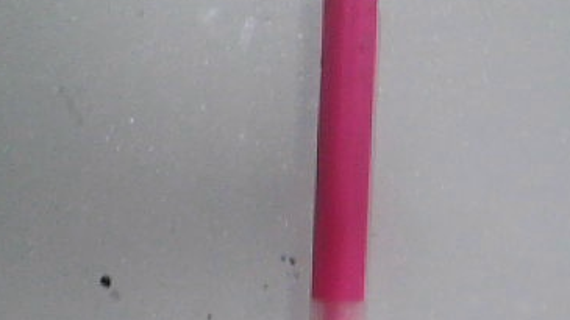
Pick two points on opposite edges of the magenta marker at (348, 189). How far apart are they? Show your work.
True span: about 1.6 cm
Edge pixels: (315, 188), (368, 190)
Span in pixels = sqrt((368 - 315)^2 + (190 - 188)^2) = 53 px
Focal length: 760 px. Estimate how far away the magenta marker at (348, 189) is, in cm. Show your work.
Depth = focal length * true span / span in pixels = 760 * 1.6 / 53 = 22.9 cm
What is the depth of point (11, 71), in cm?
23.4
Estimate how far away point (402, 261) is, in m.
0.23
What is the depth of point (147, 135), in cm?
23.4
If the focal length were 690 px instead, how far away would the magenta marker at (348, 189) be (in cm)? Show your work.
Depth = focal length * true span / span in pixels = 690 * 1.6 / 53 = 20.8 cm
